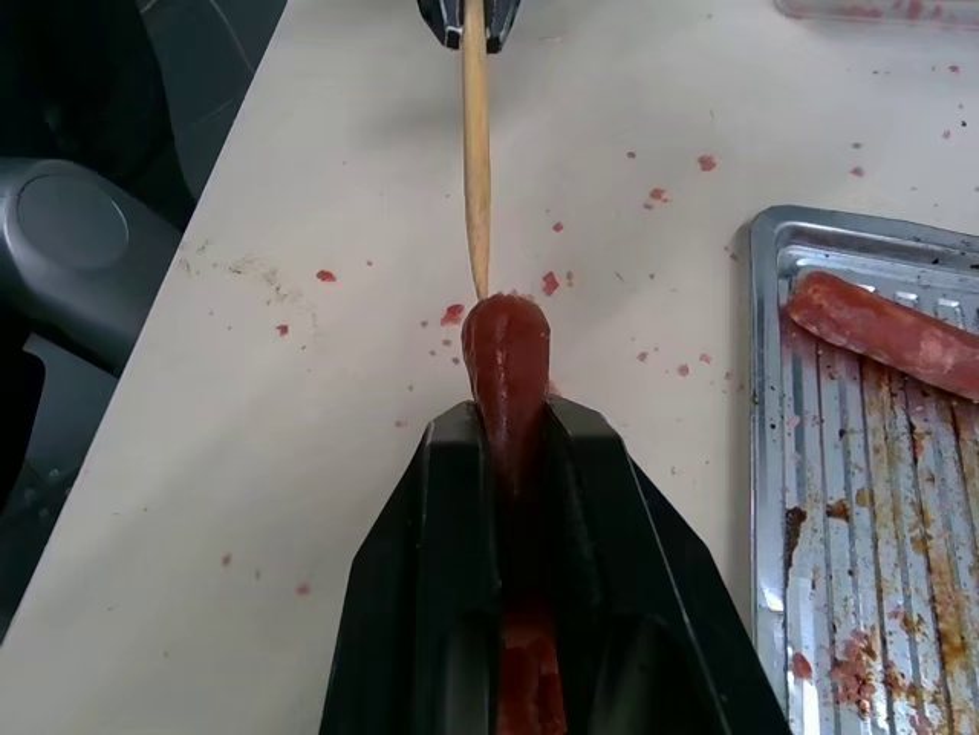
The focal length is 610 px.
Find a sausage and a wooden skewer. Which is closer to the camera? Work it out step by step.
Sausage: pixel (842, 313), depth ≈ 17.0 cm
Wooden skewer: pixel (474, 22), depth ≈ 12.0 cm
Compare the depths: 12.0 < 17.0
Closer: wooden skewer
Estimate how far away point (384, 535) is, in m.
0.07
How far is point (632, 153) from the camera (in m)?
0.22
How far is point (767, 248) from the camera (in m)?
0.19
